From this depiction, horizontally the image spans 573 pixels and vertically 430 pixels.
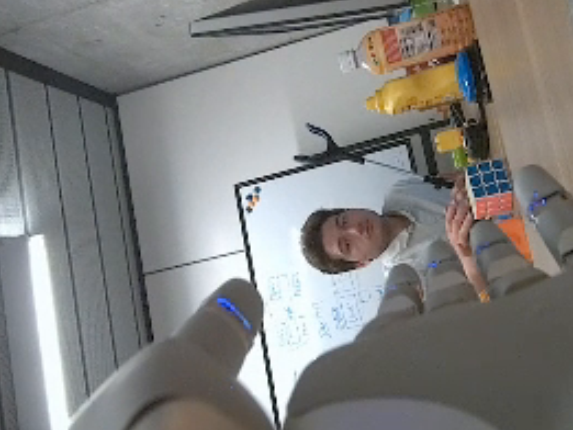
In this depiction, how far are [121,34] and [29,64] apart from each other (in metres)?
0.405

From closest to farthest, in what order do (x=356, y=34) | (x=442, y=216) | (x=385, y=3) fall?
(x=385, y=3) → (x=442, y=216) → (x=356, y=34)

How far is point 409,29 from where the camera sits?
2.310 ft

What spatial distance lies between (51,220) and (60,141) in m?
0.336

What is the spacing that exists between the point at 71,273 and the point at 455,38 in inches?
73.13

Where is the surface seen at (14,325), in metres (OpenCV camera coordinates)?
(-0.905, 0.338, 1.801)

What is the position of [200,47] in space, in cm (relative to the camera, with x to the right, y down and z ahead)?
(-38.1, -71.9, 227.3)

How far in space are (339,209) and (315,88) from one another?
101.6 cm

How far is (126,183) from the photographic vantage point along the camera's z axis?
2.584 metres

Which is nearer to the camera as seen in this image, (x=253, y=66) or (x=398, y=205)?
(x=398, y=205)

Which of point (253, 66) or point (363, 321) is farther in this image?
point (253, 66)

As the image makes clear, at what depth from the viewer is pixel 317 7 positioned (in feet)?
2.572

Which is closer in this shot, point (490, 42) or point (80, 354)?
point (490, 42)

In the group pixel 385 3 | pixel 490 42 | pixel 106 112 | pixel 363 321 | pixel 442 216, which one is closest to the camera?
pixel 490 42

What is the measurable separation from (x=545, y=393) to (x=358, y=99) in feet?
7.650

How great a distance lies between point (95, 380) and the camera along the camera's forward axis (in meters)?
2.123

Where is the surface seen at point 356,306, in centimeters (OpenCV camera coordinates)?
(29.8, 33.7, 198.2)

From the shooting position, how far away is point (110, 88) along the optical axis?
2.564 metres

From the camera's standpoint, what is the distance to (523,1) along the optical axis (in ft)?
0.977

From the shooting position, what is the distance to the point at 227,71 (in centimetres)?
247.9

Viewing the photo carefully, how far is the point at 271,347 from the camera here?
2.081 m

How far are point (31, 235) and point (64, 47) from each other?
718 millimetres

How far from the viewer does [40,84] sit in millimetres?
2161
